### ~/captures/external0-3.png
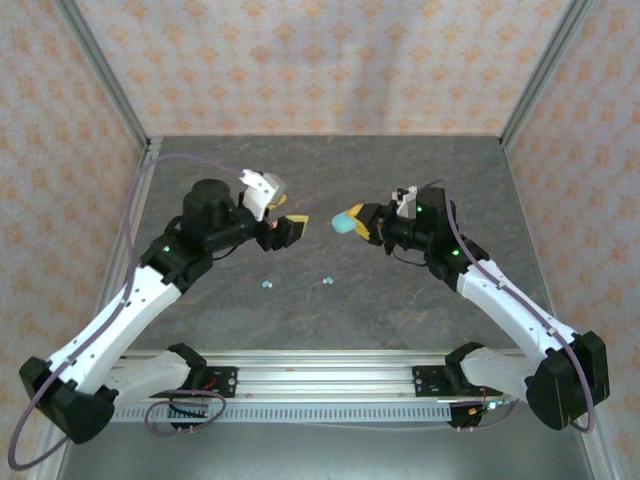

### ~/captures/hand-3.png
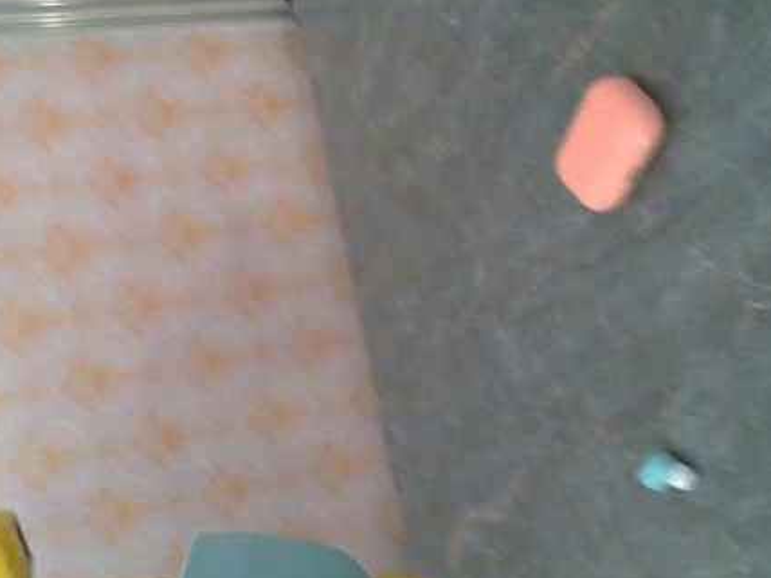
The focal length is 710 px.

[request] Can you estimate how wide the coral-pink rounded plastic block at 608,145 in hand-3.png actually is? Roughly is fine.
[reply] 4 cm.
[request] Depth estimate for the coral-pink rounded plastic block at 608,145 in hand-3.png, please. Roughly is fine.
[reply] 33 cm.
